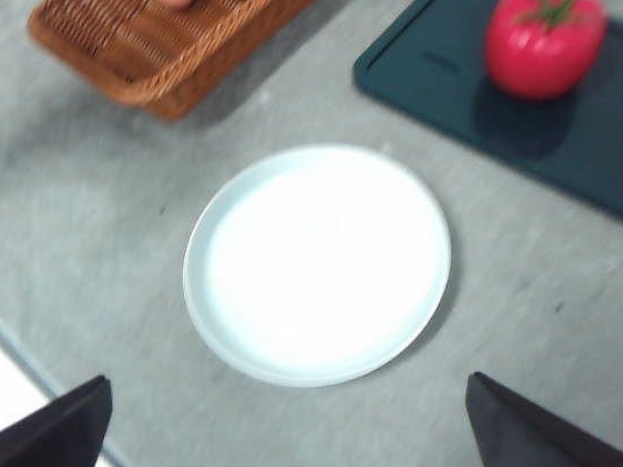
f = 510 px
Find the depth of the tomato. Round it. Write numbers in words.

Thirty-four centimetres.

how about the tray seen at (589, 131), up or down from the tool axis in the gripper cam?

Up.

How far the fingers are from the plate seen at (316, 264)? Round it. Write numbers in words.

Twenty-five centimetres.

